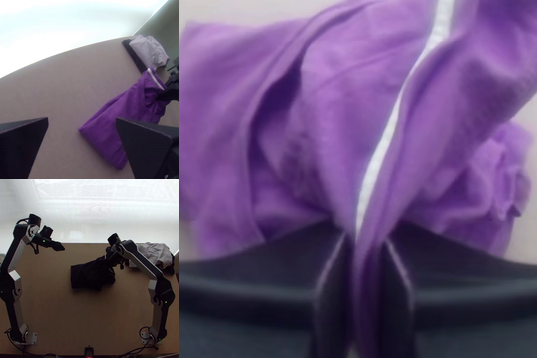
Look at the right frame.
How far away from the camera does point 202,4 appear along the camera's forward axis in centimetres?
25.0

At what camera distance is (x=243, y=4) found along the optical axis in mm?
234

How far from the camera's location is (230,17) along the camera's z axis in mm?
240

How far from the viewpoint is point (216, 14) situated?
245 millimetres
